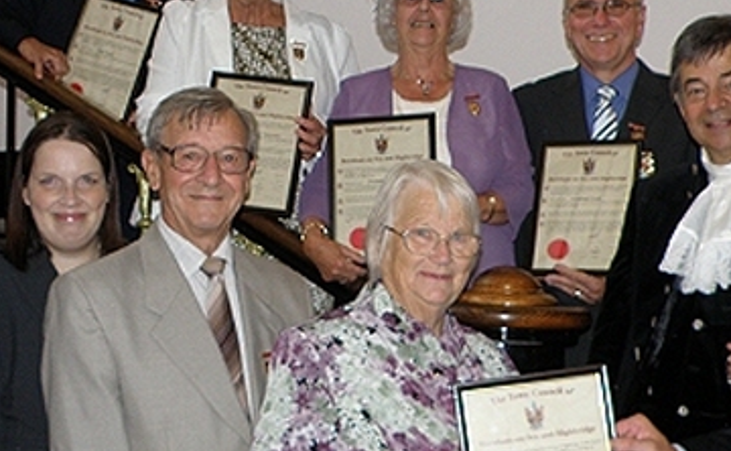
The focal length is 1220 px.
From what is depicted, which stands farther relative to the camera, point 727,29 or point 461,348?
point 727,29

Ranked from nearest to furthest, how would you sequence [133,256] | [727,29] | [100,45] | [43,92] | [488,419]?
[488,419], [133,256], [727,29], [43,92], [100,45]

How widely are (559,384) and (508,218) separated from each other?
5.11 feet

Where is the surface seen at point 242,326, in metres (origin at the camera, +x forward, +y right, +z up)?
(2.40, -0.24, -0.20)

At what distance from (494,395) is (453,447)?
15 cm

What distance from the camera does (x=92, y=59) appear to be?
4.02 m

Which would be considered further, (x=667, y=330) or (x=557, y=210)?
(x=557, y=210)

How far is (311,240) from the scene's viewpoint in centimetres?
330

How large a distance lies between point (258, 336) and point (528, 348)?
0.55 m

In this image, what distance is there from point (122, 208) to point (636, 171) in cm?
156

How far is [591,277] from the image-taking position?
333 centimetres

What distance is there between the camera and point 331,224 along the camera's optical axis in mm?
3373

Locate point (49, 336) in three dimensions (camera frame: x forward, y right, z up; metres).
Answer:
(2.31, -0.60, -0.21)

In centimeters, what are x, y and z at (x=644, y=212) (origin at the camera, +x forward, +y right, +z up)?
(295, 68, 3)

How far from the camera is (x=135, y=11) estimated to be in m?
4.00

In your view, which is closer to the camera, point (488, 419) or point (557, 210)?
point (488, 419)

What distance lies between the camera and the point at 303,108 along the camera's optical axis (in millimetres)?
3628

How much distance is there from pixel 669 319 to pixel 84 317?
133cm

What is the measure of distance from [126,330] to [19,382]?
0.41 meters

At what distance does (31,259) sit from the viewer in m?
2.65

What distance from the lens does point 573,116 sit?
3755mm

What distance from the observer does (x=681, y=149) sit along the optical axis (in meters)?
3.54

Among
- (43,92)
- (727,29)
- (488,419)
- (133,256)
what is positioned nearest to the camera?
(488,419)
